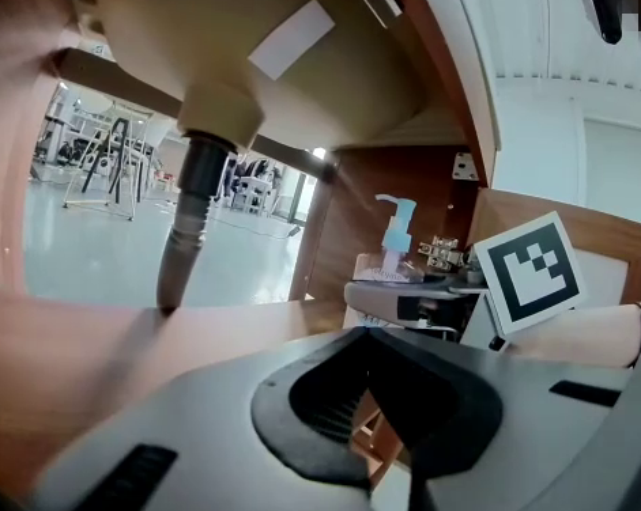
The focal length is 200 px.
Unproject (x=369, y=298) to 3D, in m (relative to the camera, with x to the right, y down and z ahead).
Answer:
(0.041, 0.037, 0.171)

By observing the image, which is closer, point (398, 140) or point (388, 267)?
point (388, 267)

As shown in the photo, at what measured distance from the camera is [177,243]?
0.178 metres

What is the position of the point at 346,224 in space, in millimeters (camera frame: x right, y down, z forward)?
(51, -61, 407)

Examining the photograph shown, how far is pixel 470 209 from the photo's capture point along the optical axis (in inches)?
9.21

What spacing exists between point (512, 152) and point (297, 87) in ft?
8.381

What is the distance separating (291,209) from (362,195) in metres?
4.378

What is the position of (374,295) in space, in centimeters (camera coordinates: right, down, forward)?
(4.4, 3.4, 16.8)

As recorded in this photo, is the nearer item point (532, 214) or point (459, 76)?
point (459, 76)

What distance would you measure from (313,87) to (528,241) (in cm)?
19.2

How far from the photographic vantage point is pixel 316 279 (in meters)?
0.464

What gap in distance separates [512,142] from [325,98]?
8.495 ft

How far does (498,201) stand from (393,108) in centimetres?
17.3

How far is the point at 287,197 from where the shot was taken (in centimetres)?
497.9

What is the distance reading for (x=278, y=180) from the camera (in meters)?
4.820

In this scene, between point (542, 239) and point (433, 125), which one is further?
point (433, 125)

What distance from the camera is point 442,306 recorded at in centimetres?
13.6

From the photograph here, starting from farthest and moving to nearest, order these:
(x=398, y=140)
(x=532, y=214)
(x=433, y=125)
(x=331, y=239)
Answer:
(x=331, y=239)
(x=398, y=140)
(x=433, y=125)
(x=532, y=214)

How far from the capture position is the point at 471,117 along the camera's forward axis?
0.330 feet

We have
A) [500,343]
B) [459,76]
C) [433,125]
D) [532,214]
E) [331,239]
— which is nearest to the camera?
[459,76]

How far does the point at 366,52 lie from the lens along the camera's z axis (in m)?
0.108

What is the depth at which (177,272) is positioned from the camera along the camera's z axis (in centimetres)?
19.8

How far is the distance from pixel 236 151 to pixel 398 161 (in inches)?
10.76
